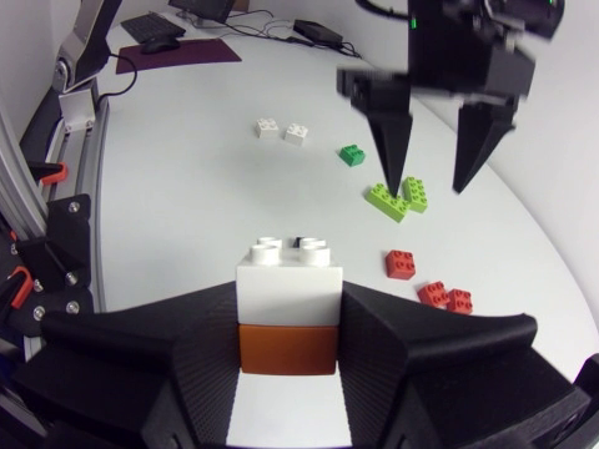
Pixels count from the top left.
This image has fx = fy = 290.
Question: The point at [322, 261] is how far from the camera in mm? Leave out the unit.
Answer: 86

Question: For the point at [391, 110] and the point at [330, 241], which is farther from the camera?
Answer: point at [330, 241]

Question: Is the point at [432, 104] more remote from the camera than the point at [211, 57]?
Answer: Yes.

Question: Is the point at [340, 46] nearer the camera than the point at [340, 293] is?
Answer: No.

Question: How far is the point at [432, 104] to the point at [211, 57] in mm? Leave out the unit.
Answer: 685

